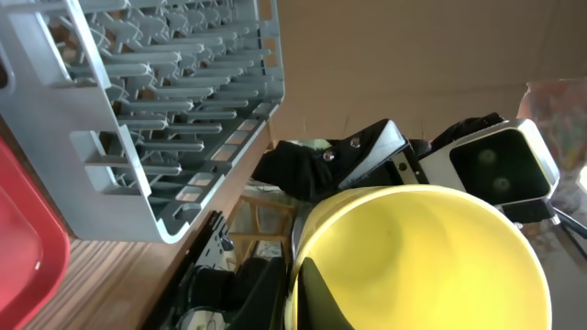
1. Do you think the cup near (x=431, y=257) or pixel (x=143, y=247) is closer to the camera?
That's the cup near (x=431, y=257).
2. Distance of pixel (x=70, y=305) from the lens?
Approximately 29.2 cm.
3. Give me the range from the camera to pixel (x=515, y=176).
Roughly 17.1 cm.
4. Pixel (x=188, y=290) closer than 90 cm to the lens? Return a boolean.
true
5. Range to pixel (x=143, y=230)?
Roughly 27.8 cm from the viewpoint.
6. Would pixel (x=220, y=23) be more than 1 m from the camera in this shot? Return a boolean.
false
